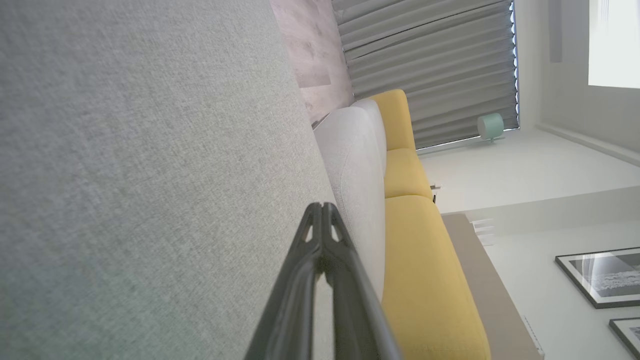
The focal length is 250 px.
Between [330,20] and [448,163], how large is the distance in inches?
83.58

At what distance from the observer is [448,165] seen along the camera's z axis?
2.739m

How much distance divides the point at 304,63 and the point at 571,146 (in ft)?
8.871

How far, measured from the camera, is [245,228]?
18.1cm

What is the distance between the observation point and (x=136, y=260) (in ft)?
0.365

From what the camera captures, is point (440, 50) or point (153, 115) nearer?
point (153, 115)

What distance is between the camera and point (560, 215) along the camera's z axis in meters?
1.703

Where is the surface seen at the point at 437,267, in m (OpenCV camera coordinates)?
(0.497, 0.327, 1.022)

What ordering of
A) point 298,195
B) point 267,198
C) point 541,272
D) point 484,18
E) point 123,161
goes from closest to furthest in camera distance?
1. point 123,161
2. point 267,198
3. point 298,195
4. point 541,272
5. point 484,18

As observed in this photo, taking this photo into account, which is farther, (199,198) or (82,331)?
(199,198)

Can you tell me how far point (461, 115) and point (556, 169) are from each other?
1.529m

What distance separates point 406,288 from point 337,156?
61.1 cm

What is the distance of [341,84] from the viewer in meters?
2.681

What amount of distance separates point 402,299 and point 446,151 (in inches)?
108.83

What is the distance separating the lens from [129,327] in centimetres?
10.4

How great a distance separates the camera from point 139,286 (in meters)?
0.110

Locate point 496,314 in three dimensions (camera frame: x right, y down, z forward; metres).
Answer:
(0.796, 0.563, 1.068)

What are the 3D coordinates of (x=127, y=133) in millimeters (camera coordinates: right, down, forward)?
(-94, -28, 117)

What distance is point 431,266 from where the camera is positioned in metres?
1.034

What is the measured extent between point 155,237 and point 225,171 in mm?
67

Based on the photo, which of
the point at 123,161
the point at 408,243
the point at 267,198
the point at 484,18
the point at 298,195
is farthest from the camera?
the point at 484,18

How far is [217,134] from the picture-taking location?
174 mm
